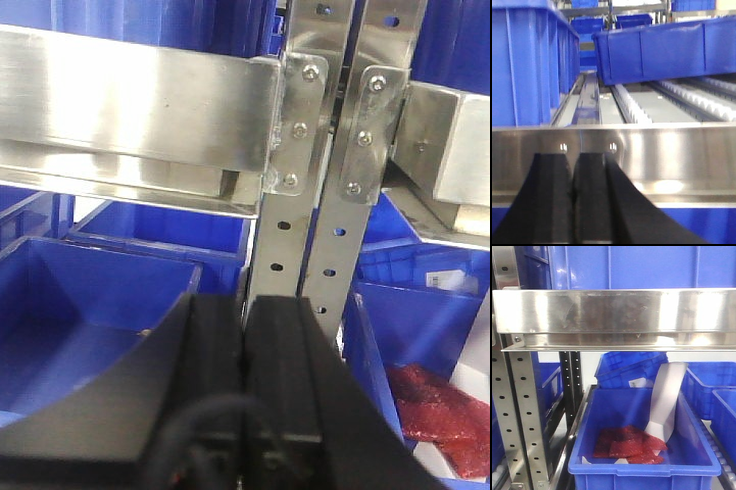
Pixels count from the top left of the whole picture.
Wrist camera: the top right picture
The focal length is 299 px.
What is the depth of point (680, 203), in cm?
35.1
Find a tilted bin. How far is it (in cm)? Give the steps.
Position in the image: (673, 50)
Endpoints: (670, 24), (675, 78)
Apparent span = sqrt((675 - 670)^2 + (78 - 24)^2) = 54 px
Real span ≈ 17.8 cm
Distance from the camera = focal length * real span / apparent span = 299 * 17.8 / 54 = 98.6 cm
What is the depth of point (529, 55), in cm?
35.0
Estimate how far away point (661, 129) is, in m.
0.341
